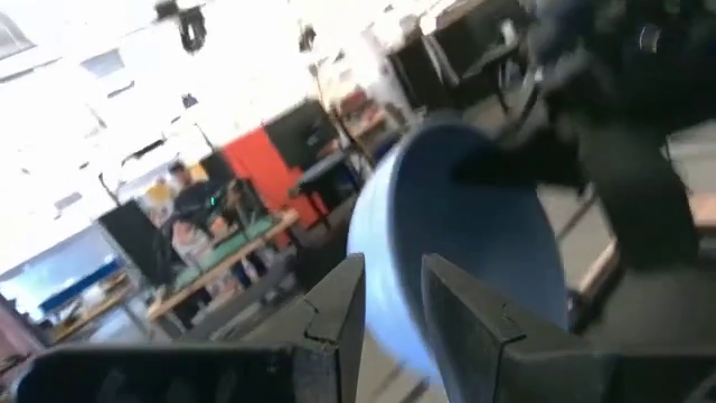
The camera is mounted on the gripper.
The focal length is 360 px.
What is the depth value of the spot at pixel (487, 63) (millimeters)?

4961 millimeters

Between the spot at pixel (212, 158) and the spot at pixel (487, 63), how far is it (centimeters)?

379.5 centimeters

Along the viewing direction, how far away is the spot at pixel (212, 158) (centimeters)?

374.6 centimeters

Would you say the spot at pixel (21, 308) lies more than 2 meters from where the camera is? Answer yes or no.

Yes

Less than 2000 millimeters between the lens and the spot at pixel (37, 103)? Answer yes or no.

No

